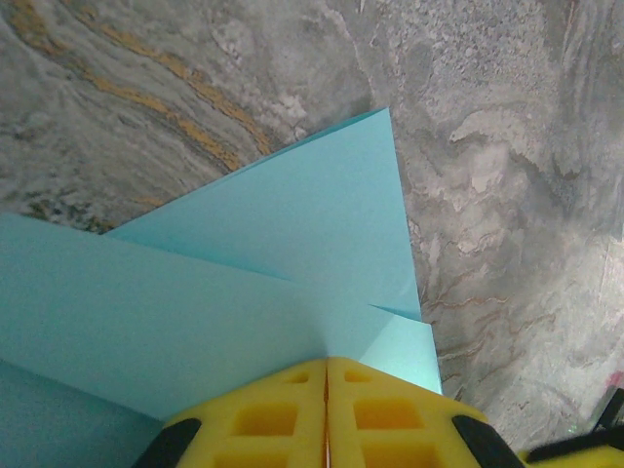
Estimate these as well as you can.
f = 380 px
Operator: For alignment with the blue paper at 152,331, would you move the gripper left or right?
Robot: left
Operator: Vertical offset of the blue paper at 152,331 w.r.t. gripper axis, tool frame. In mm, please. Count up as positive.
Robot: 31
